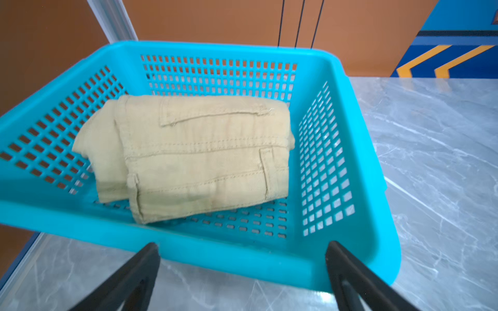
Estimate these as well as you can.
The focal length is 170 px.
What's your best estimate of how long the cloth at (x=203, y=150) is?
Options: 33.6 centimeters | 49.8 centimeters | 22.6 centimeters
22.6 centimeters
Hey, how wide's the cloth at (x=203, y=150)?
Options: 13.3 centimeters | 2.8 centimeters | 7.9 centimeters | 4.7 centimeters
13.3 centimeters
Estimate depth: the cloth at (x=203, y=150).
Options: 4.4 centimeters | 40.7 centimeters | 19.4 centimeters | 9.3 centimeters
19.4 centimeters
